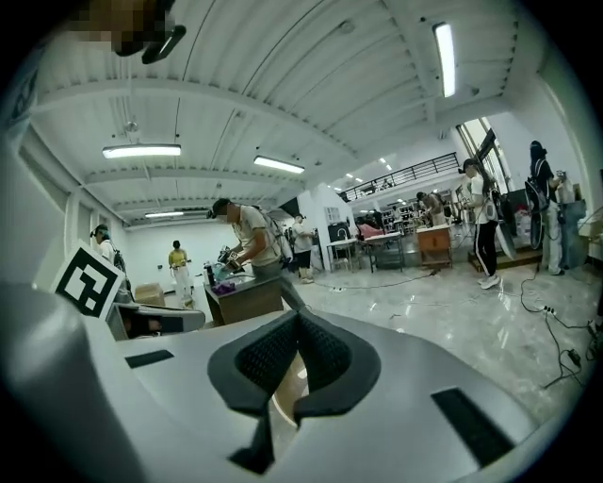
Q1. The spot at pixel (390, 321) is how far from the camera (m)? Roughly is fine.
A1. about 1.18 m

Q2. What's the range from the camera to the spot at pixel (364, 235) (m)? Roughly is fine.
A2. about 3.54 m

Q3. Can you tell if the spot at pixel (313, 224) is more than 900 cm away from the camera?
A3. no

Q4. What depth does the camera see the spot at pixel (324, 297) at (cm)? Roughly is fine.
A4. about 216 cm

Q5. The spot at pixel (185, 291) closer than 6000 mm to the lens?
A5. yes

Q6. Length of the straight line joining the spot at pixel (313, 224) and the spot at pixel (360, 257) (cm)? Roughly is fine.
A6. about 170 cm

